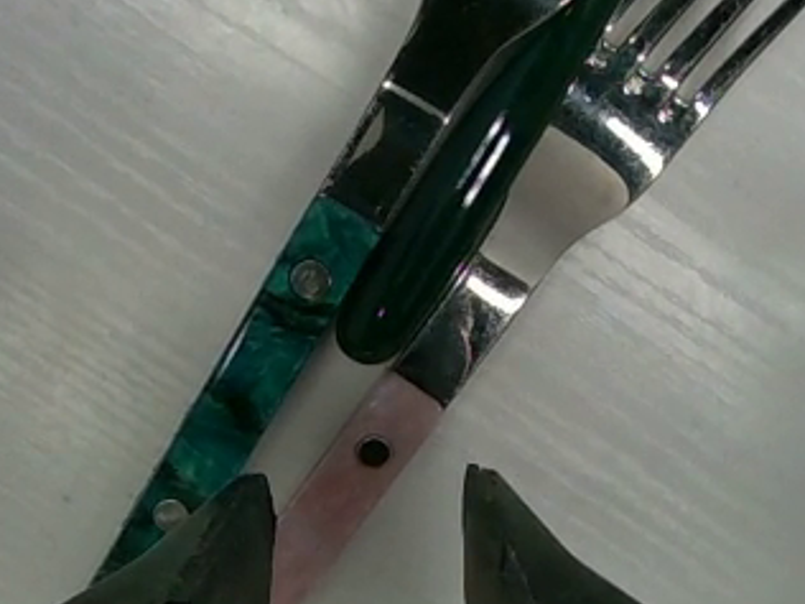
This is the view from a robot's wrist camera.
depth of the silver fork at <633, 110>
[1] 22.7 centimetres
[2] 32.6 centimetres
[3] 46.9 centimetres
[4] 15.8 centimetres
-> 4
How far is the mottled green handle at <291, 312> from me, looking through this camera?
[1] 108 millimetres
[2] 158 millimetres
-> 2
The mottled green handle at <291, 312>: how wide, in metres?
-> 0.012 metres.
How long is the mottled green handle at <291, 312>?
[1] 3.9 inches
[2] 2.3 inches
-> 2
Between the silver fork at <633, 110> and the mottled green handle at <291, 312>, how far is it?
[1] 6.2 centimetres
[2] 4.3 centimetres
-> 1
